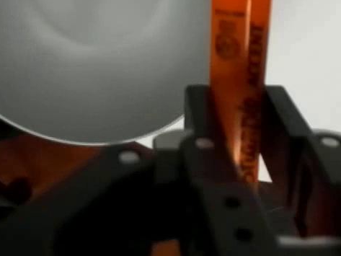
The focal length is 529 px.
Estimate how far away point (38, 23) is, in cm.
36.6
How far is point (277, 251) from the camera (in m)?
0.08
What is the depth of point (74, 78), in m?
0.37
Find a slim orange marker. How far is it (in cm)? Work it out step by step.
Location: (243, 39)
Edge pixels: (210, 75), (263, 76)
Span in pixels = sqrt((263 - 210)^2 + (76 - 75)^2) = 53 px
True span ≈ 1.6 cm
Depth = focal length * true span / span in pixels = 529 * 1.6 / 53 = 16.0 cm
